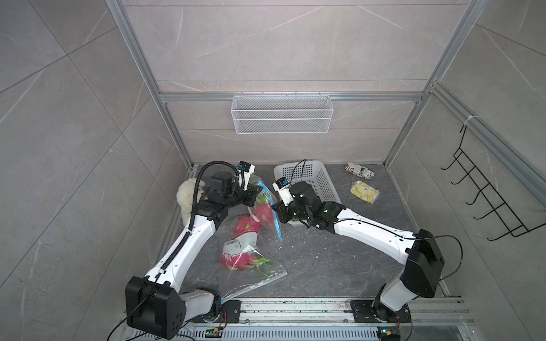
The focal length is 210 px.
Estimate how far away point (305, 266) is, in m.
0.852
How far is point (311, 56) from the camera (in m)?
0.817
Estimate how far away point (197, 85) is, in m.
0.909
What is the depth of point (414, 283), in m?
0.456
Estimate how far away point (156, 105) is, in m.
0.944
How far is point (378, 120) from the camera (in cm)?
105.4
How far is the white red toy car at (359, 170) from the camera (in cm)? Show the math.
Endpoints: (345, 165), (373, 176)
Physical size ~ 15.9 cm
Apparent size = sqrt((373 - 345)**2 + (176 - 165)**2) = 30 px
Depth = focal length * physical size / apparent size = 210 * 15.9 / 30 = 111.3 cm
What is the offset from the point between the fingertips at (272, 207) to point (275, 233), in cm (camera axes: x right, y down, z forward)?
1.4, 10.2, 0.6
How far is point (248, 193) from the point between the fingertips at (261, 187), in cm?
10.6
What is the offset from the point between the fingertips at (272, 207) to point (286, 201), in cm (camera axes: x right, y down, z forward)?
5.1, -3.2, -9.8
